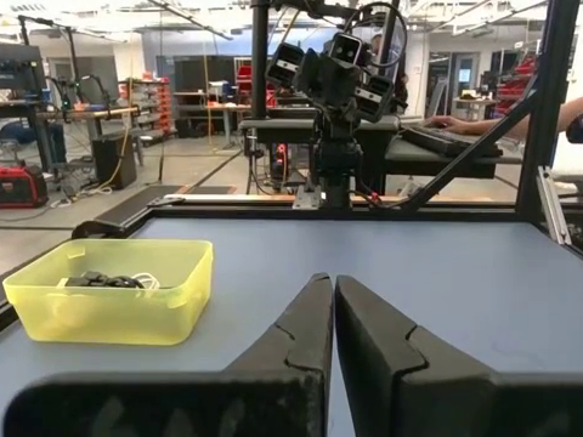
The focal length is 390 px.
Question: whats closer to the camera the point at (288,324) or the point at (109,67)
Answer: the point at (288,324)

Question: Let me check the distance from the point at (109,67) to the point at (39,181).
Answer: 1.78m

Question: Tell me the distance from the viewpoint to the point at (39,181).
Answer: 3.16m

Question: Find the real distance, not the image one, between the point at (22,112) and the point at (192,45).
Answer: 1.87m

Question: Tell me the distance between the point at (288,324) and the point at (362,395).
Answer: 0.02m

